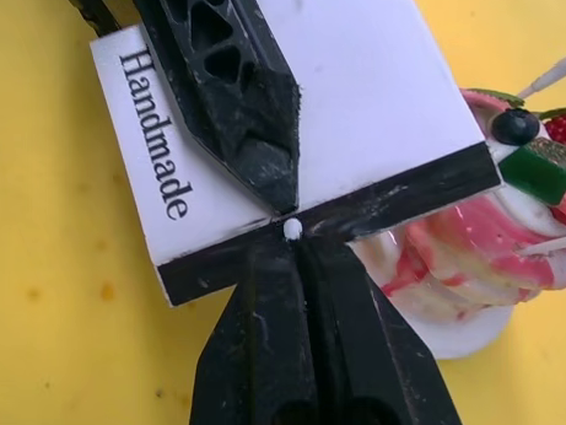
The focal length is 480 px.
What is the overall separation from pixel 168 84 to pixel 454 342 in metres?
0.157

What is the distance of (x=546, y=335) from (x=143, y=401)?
8.09 inches

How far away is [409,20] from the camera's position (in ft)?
0.397

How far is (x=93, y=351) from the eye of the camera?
156mm

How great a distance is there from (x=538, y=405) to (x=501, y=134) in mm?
143

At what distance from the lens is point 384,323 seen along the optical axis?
2.82 inches

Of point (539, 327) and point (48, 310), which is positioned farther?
point (539, 327)

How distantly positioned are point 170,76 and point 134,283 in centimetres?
8.3

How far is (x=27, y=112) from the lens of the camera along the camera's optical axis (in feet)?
0.567

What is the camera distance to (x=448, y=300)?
187 millimetres

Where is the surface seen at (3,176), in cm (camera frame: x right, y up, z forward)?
(-9.9, 1.3, 16.2)

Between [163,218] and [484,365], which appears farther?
[484,365]

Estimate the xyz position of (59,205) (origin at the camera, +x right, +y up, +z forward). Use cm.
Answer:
(-8.0, 0.2, 16.6)

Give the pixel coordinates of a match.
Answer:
(292, 230)

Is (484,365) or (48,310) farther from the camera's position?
(484,365)

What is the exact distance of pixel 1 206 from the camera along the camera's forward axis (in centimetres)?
15.8

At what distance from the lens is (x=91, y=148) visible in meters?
0.178

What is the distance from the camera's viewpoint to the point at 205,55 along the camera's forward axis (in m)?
0.111
